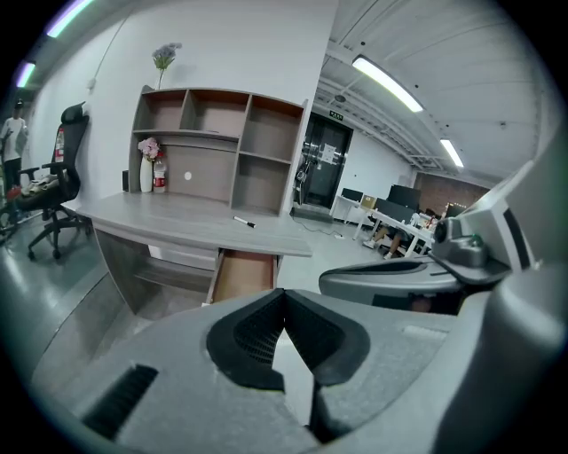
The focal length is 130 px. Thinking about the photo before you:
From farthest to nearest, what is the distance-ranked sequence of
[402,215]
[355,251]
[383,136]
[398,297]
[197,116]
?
[383,136]
[355,251]
[402,215]
[197,116]
[398,297]

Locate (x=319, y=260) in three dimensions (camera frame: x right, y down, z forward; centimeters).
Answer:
(48.0, 47.0, 173.2)

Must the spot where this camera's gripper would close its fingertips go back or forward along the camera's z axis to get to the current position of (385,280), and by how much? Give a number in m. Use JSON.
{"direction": "back", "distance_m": 0.039}

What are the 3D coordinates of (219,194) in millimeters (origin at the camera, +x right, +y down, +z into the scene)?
(-371, -177, 717)

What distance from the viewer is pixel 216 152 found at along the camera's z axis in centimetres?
62.6

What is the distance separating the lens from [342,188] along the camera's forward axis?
3736 mm

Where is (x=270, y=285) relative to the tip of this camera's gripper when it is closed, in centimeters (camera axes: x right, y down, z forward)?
(-5.6, 15.3, 32.8)

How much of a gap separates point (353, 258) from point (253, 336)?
2273 millimetres

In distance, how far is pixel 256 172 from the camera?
0.704m

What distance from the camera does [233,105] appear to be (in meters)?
0.545

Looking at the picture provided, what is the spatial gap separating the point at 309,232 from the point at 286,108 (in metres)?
2.160

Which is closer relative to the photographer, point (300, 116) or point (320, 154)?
point (300, 116)

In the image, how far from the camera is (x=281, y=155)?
0.687 m

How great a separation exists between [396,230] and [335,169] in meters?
2.335

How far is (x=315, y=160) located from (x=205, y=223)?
12.207ft

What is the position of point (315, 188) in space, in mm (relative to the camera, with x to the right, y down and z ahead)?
(903, -1068, 3727)

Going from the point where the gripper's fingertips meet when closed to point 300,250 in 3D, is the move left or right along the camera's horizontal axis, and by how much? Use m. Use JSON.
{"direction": "right", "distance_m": 0.044}

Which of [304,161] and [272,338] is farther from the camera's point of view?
[304,161]

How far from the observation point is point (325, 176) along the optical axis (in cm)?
364.7

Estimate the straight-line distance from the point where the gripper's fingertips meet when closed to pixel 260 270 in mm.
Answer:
390

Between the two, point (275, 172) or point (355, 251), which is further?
point (355, 251)

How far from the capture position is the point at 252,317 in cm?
6.6

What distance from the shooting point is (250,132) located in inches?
24.16

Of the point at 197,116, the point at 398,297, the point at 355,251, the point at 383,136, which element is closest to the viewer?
the point at 398,297

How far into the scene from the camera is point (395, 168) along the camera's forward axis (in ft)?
12.072

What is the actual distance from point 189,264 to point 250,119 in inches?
35.01

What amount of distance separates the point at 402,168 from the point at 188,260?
619.9 cm
